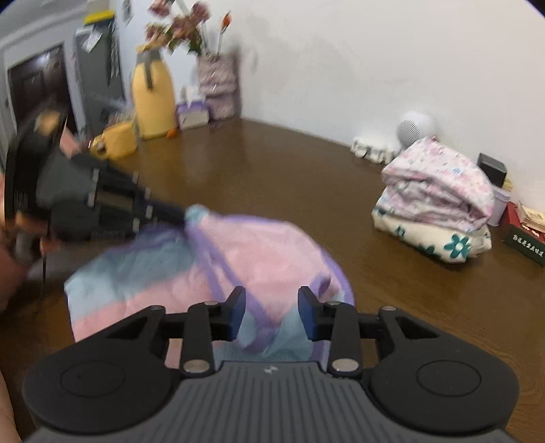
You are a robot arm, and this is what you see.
Which of the spot at pixel (87, 157) or the yellow flask seen at (153, 99) is the shorter distance from the camera?
the spot at pixel (87, 157)
Is it the case that the spot at pixel (110, 85) lies farther from the camera than the spot at pixel (132, 264)?
yes
Is the garment seen at (266, 252) or the spot at pixel (325, 415) the nearer one?
the spot at pixel (325, 415)
What's the as-the-crow-flies distance from the yellow flask seen at (153, 99) to the garment seen at (266, 252)?
about 67.1 cm
i need the depth for the spot at pixel (160, 184)
about 44.3 cm
